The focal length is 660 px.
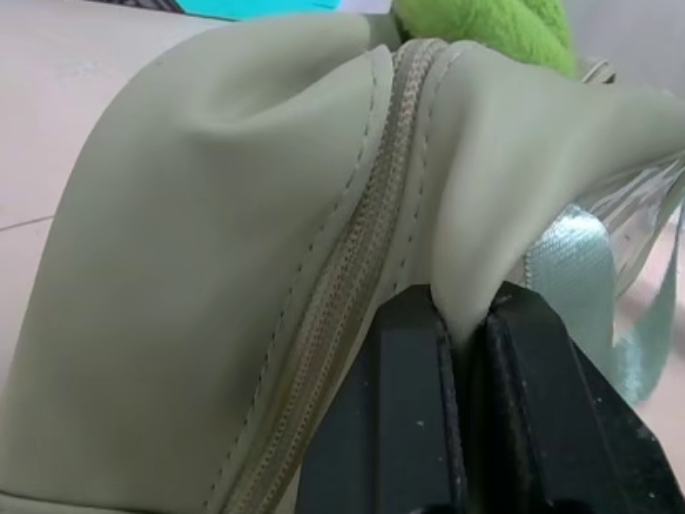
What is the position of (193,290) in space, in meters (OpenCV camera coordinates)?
(-0.022, 0.005, 0.101)

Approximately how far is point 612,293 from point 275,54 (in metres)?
0.073

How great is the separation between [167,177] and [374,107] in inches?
1.28

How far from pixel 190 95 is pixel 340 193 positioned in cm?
2.7

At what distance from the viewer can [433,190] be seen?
0.096 meters

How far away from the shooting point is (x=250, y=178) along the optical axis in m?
0.097

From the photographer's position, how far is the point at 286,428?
0.334ft

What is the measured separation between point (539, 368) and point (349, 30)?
3.02 inches

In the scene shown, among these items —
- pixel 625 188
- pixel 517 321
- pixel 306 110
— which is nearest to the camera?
pixel 517 321

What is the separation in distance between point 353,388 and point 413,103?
1.95 inches

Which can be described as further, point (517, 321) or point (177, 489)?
point (177, 489)

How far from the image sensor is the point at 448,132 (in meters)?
0.098

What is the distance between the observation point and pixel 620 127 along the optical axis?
107 mm

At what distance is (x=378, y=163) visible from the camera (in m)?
0.099

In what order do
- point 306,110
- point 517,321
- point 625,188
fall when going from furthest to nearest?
1. point 625,188
2. point 306,110
3. point 517,321

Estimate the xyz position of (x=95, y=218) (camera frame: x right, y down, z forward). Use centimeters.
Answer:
(-3.7, -0.6, 10.1)

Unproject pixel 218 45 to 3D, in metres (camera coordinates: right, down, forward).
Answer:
(-0.020, -0.035, 0.110)

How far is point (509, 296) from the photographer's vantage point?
86 millimetres

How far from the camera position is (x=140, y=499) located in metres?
0.107

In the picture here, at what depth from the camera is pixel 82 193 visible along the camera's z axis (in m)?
0.103

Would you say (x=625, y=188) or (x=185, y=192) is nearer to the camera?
(x=185, y=192)

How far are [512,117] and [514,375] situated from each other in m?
0.046

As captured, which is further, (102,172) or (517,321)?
(102,172)
